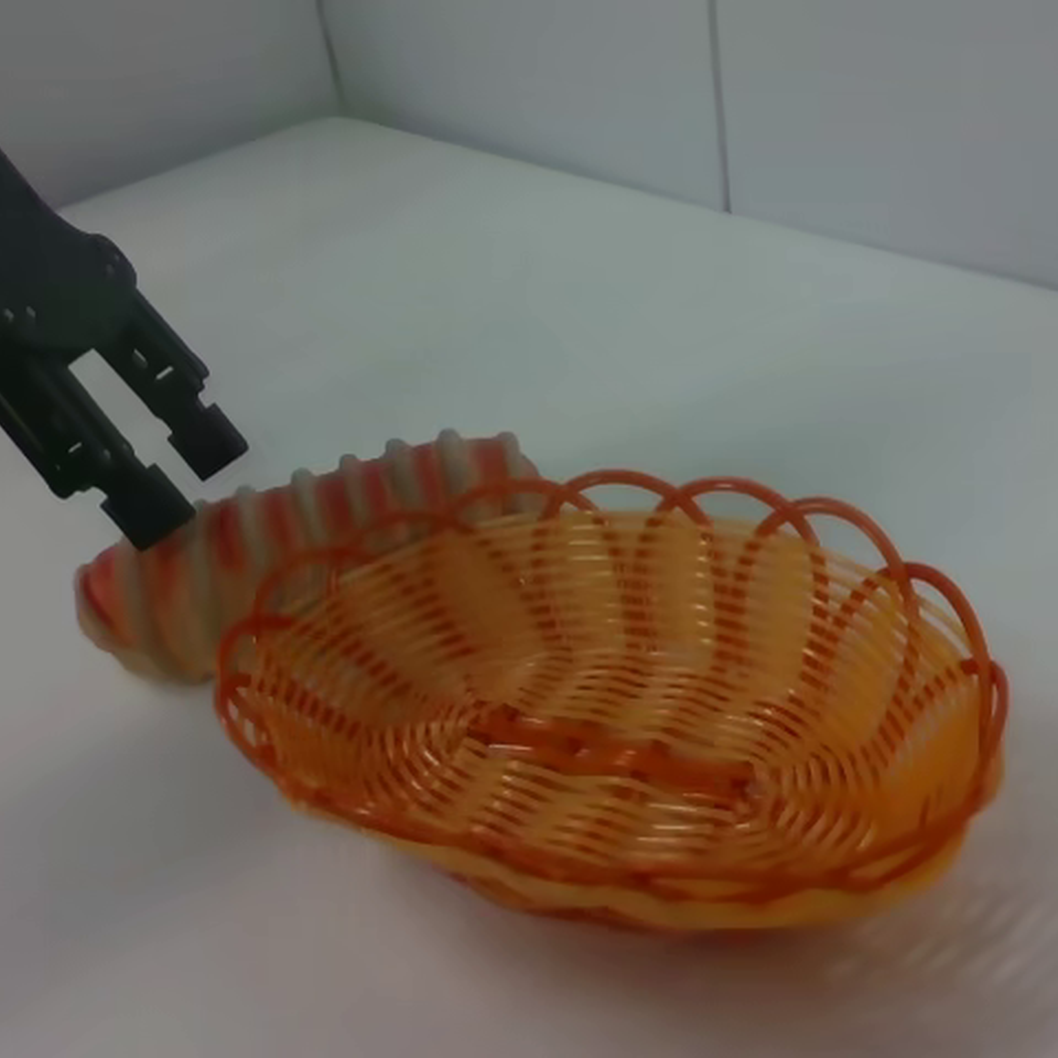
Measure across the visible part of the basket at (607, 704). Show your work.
Physical size ≈ 18.6 cm
Edges: (219, 671), (1007, 724)
Size in the image = √((1007 - 219)² + (724 - 671)²) = 790 px
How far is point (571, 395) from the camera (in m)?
0.53
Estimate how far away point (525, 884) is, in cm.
27.5
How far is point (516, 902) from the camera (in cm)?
30.3
